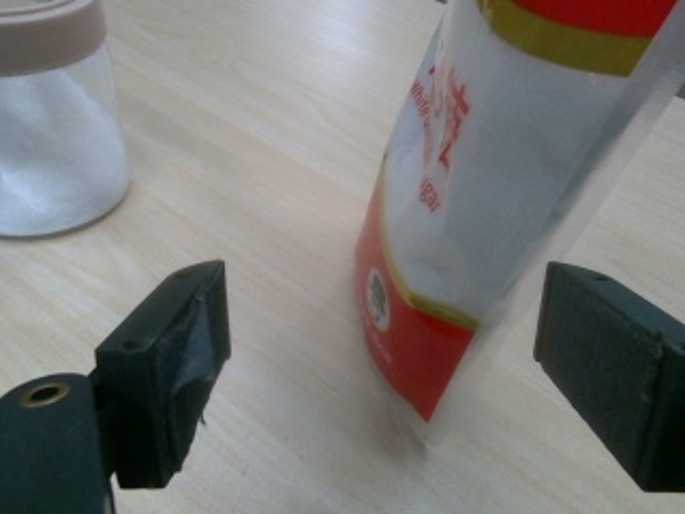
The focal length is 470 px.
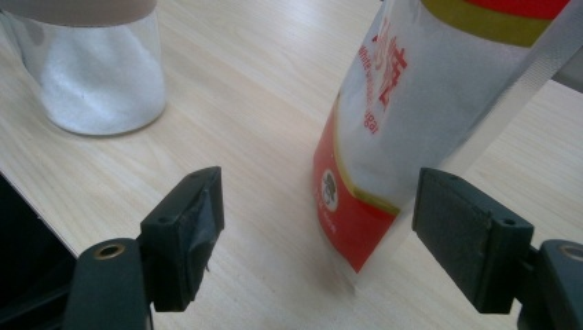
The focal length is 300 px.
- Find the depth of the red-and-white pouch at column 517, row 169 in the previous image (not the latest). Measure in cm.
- 9.8 cm
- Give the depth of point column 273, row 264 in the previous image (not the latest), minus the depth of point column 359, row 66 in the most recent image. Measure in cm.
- 6.6 cm
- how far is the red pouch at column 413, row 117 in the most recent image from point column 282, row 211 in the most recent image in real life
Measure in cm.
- 11.0 cm
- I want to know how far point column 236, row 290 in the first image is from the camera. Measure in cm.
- 20.4 cm
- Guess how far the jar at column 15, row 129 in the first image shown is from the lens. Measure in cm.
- 16.9 cm
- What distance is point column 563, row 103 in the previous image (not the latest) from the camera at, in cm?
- 8.5 cm
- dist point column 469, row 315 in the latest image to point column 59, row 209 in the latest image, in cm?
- 23.4 cm
